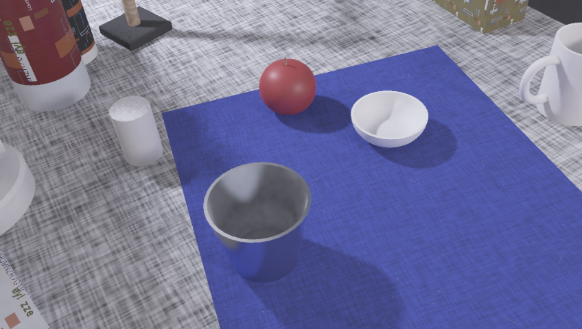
**Compute the depth of the point at (202, 71) in camera coordinates. [inches]**
29.6

**Compute the depth of the point at (539, 6) in camera coordinates. [inches]**
100.0

**Compute the depth of the mug near (559, 79) in camera coordinates. [inches]**
24.0

**Compute the depth of the bowl near (389, 118) in camera coordinates. [inches]**
25.8

**Compute the depth of the cup near (259, 215) in camera coordinates. [inches]**
21.3

